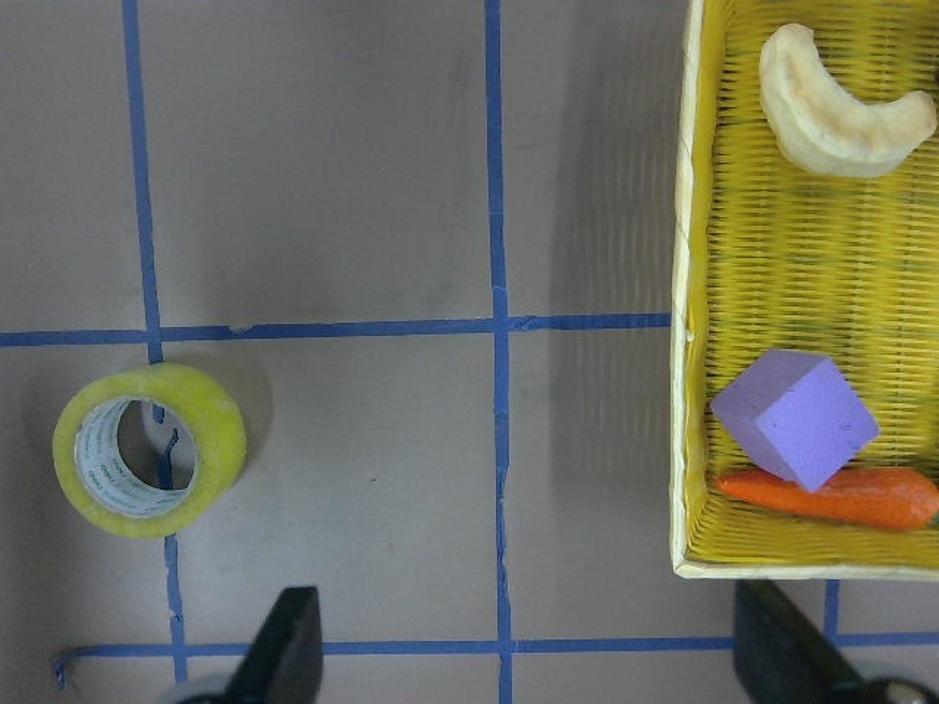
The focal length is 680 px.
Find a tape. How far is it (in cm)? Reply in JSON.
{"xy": [119, 502], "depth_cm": 45.8}
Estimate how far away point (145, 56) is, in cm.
45.8
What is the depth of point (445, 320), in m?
0.47
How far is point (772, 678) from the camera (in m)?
0.13
